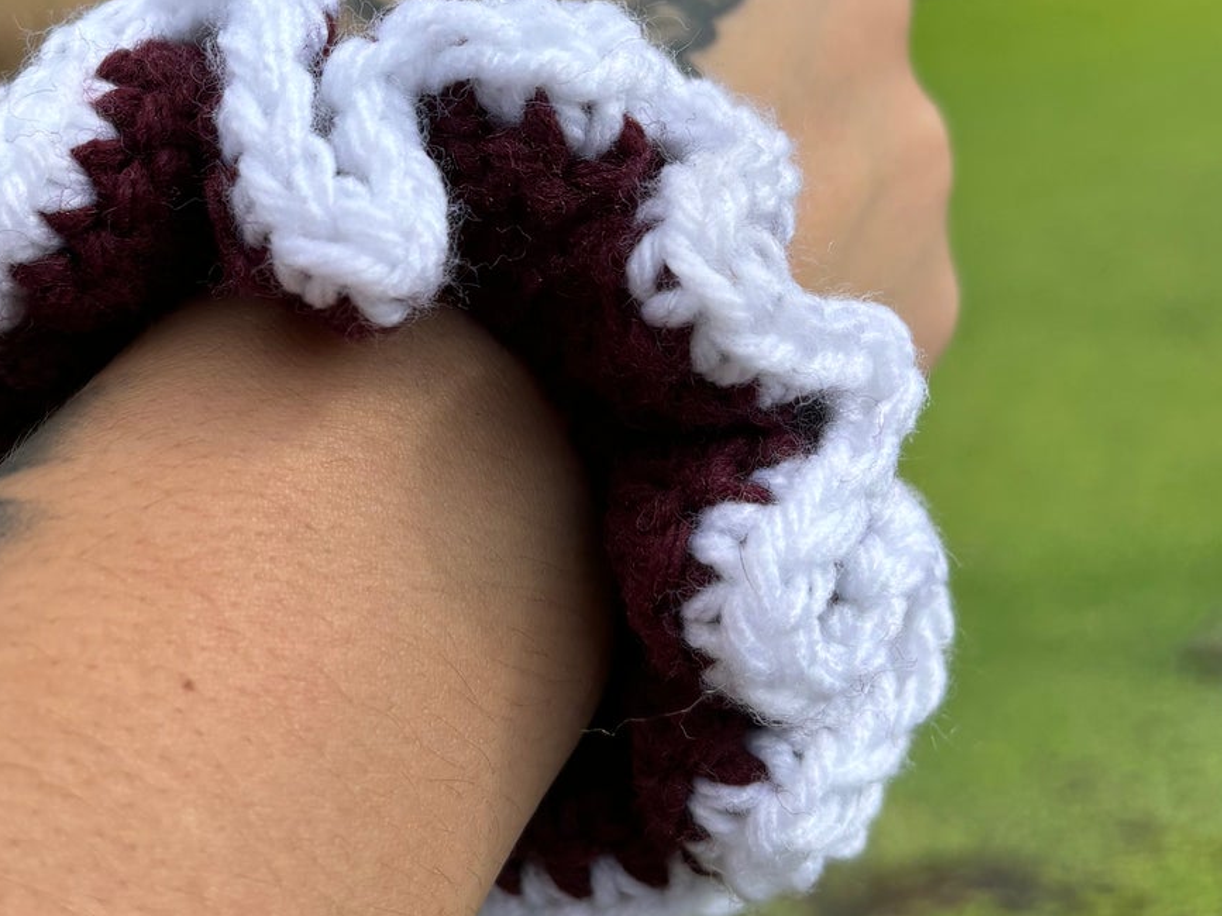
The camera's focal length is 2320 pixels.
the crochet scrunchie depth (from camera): 23.1 centimetres
